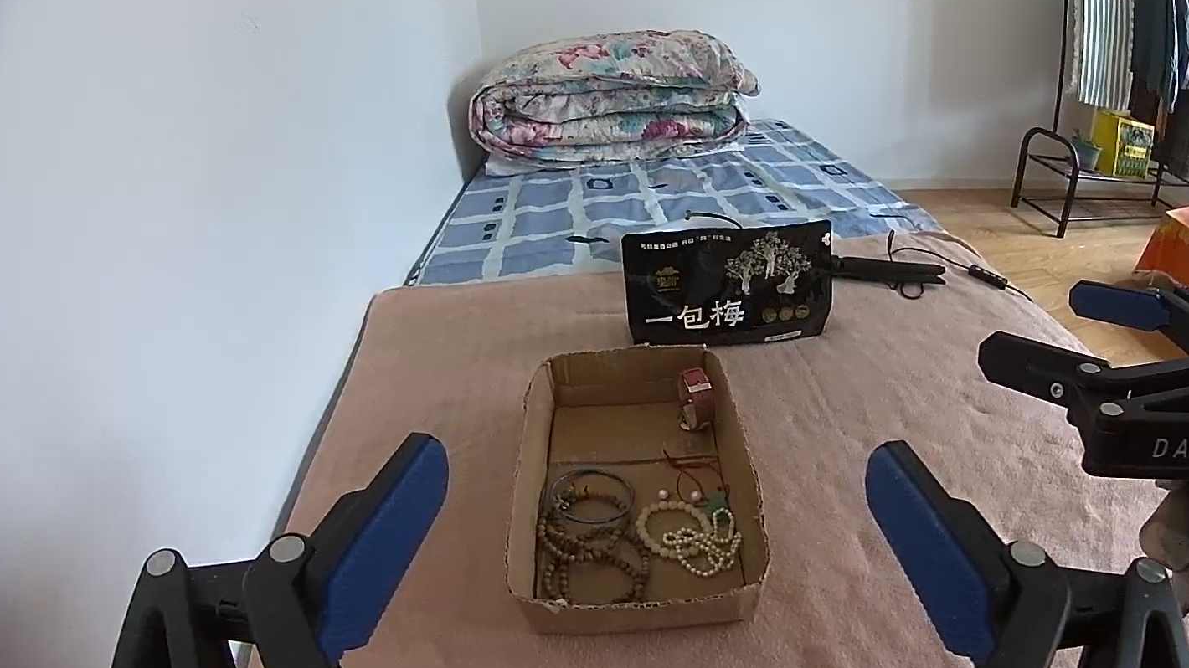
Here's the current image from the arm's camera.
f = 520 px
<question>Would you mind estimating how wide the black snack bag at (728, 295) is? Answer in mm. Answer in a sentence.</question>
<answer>The black snack bag at (728, 295) is approximately 134 mm in width.</answer>
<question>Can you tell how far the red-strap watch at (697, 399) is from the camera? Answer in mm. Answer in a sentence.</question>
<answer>In this image, the depth of the red-strap watch at (697, 399) is roughly 442 mm.</answer>
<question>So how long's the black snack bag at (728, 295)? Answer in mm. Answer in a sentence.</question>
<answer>Based on the photo, the length of the black snack bag at (728, 295) is estimated at 233 mm.</answer>
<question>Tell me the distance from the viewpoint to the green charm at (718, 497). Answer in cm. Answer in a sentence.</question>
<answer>The green charm at (718, 497) appears at a camera distance of 40.6 cm.</answer>
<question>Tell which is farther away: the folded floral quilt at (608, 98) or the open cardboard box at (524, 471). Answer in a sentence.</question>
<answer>Of the folded floral quilt at (608, 98) and the open cardboard box at (524, 471), the more distant from the viewpoint is the folded floral quilt.</answer>
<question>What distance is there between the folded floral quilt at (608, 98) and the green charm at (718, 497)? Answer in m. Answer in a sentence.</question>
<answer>The distance from the folded floral quilt at (608, 98) to the green charm at (718, 497) is 1.070 m.</answer>
